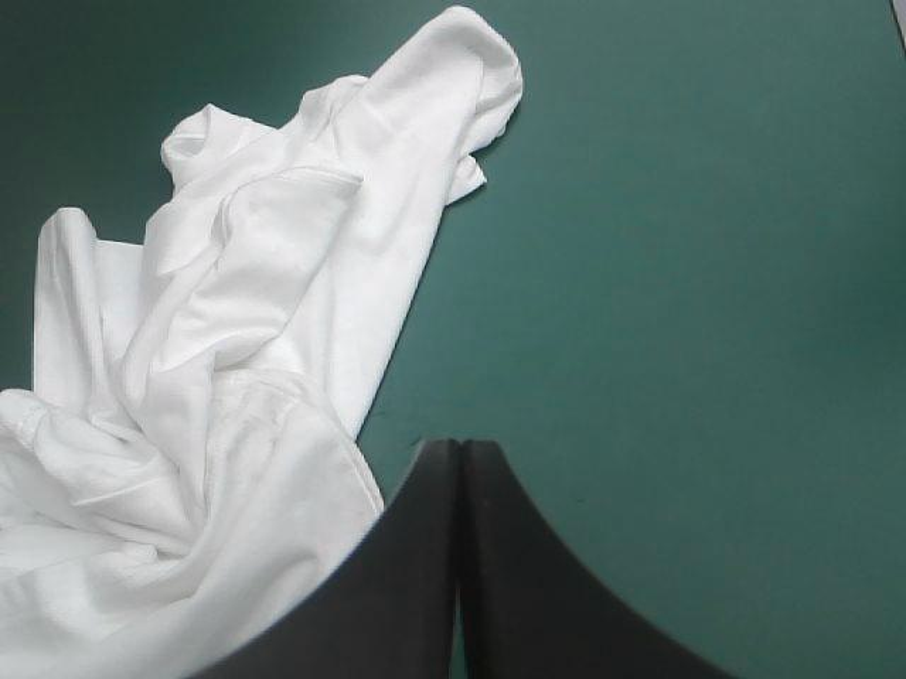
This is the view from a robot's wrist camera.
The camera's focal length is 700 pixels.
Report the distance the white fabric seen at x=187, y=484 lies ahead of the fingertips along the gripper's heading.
17.9 centimeters from the fingertips.
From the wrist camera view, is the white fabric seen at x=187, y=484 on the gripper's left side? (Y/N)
Y
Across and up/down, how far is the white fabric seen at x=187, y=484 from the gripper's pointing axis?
It's 12.7 centimeters left and 12.4 centimeters down in the gripper's frame.
